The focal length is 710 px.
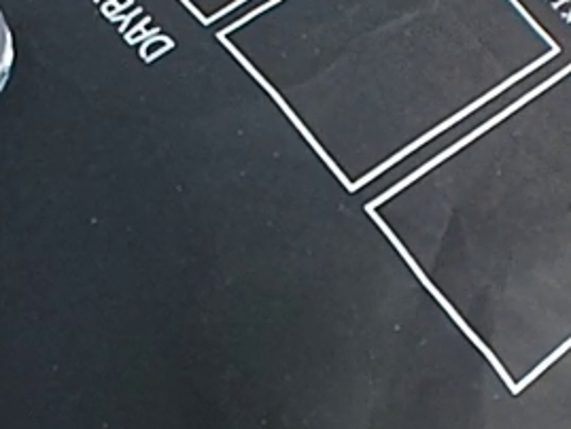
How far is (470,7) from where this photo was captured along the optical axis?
24.2 centimetres

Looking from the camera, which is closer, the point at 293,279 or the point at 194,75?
the point at 293,279

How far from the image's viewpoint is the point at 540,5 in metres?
0.243

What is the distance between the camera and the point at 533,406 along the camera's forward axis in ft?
0.630

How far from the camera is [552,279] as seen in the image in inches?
8.14

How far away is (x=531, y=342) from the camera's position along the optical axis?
0.199m

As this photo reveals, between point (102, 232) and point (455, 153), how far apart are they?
4.37 inches

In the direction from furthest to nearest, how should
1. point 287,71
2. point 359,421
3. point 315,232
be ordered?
point 287,71 → point 315,232 → point 359,421

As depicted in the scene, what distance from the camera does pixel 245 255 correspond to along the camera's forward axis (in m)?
0.207

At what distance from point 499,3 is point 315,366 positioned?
145 mm

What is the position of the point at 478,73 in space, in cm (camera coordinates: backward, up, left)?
(-23.2, 4.8, -6.4)

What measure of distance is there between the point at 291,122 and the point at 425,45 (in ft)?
0.179

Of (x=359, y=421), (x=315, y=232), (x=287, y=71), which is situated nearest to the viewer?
(x=359, y=421)

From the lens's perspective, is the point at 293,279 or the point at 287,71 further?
the point at 287,71

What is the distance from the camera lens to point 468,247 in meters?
0.210

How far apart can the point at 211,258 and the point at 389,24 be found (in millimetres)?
101

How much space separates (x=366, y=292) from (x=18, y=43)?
14.6 cm

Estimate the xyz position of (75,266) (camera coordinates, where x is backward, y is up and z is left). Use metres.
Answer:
(-0.205, -0.014, 0.062)

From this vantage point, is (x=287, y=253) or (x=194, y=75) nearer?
(x=287, y=253)

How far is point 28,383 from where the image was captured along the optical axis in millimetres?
192

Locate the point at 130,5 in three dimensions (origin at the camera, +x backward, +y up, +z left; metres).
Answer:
(-0.240, 0.074, 0.053)

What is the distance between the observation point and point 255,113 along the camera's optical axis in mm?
225

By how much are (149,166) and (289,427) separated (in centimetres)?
9.0
